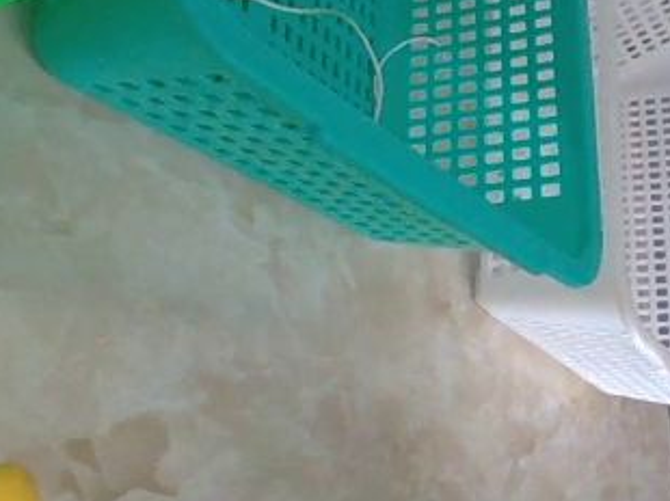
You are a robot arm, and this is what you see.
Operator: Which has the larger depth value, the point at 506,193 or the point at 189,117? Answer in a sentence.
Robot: It's the point at 506,193.
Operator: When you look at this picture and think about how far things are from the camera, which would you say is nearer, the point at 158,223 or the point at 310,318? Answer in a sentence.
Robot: That would be the point at 158,223.
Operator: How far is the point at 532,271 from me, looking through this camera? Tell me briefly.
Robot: Roughly 13.0 inches from the viewpoint.
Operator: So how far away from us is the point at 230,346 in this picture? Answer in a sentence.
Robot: That's 13.2 inches.
